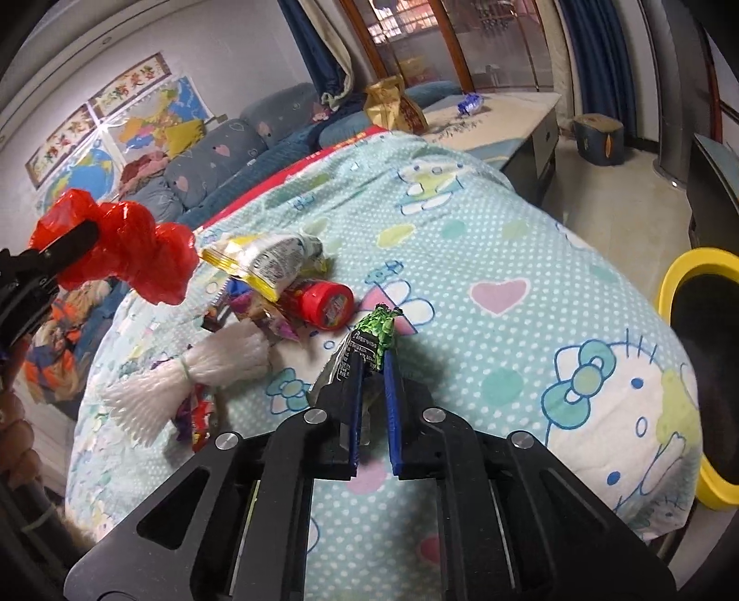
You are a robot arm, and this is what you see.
Locate a yellow packet and estimate the distance from the camera (inches). If it isn't there, say "None".

[263, 263], 7.3 inches

Checking: how far is pixel [470, 184] from my camera right now (inches)? Number only.

9.5

between pixel [551, 94] and pixel [144, 254] which is further from camera

pixel [551, 94]

